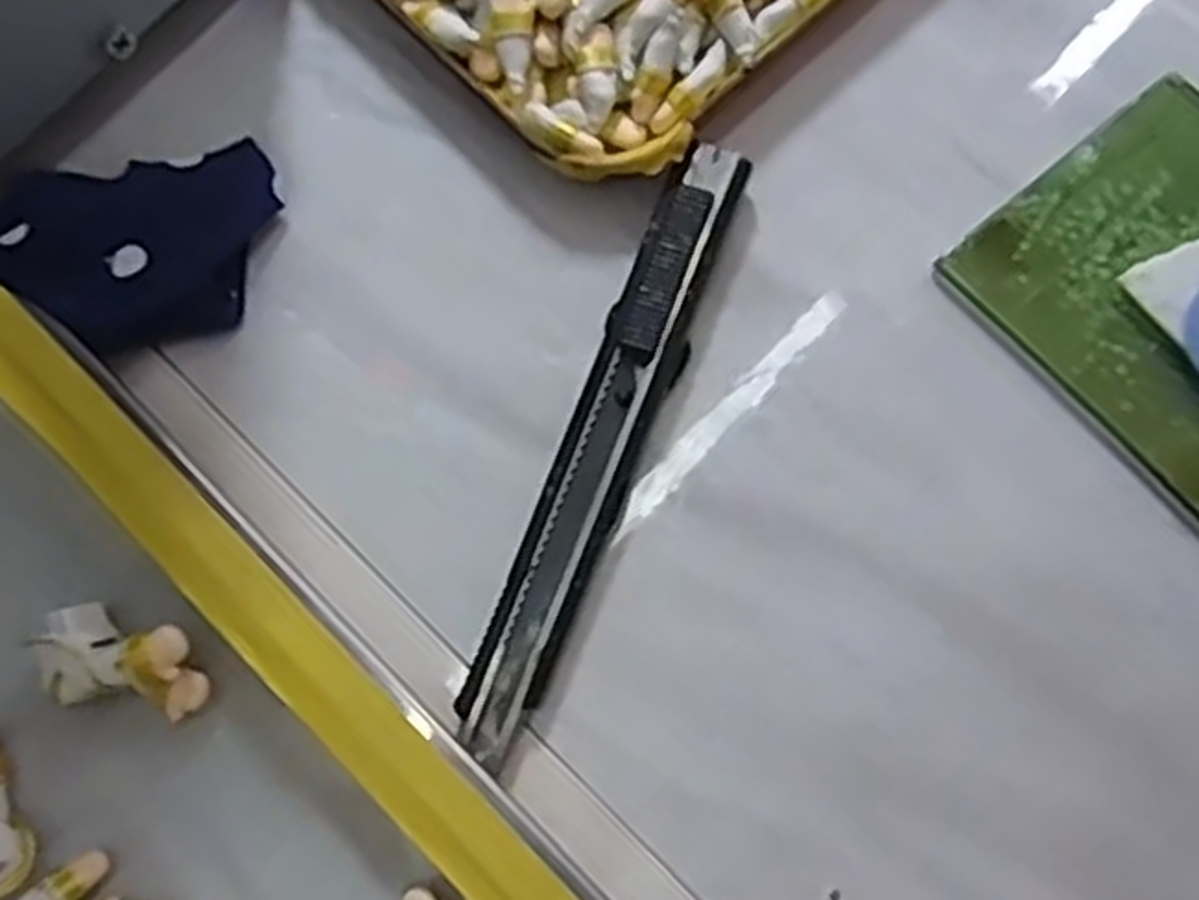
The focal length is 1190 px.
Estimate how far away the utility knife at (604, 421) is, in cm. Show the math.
Edges: (719, 150), (481, 762)
Real span across the line of sight ≈ 12.9 cm
Span in pixels = √((719 - 481)² + (762 - 150)²) = 657 px
Depth = focal length · real span / span in pixels = 1190 · 12.9 / 657 = 23.4 cm
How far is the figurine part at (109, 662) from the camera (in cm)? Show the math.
Edges: (32, 649), (208, 677)
Real span across the line of sight ≈ 3.4 cm
Span in pixels = √((208 - 32)² + (677 - 649)²) = 178 px
Depth = focal length · real span / span in pixels = 1190 · 3.4 / 178 = 22.7 cm
